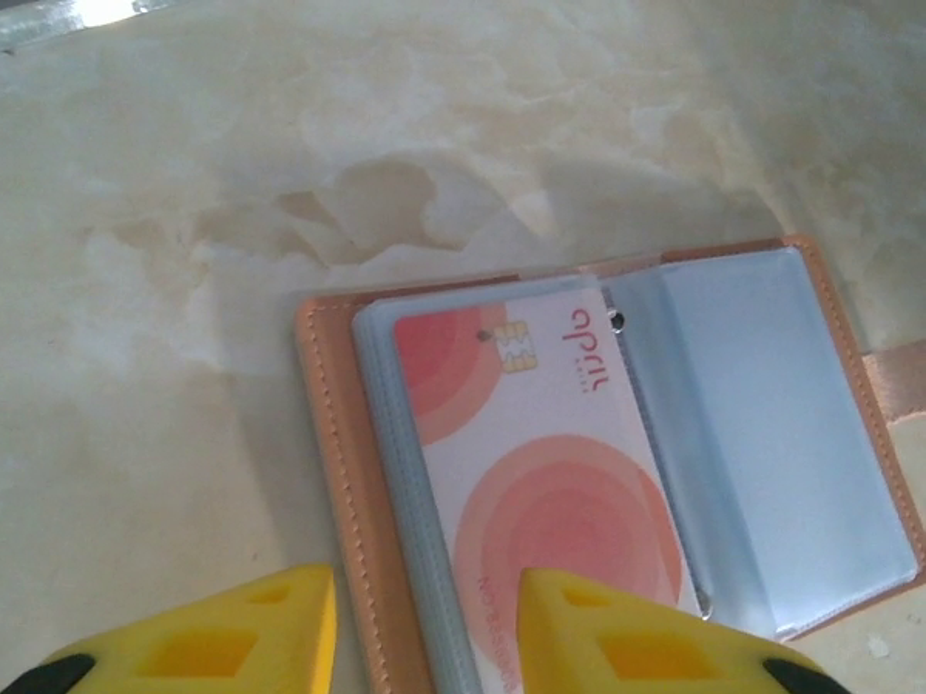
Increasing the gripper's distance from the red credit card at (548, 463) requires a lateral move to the left.
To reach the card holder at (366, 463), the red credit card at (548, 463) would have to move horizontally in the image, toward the left.
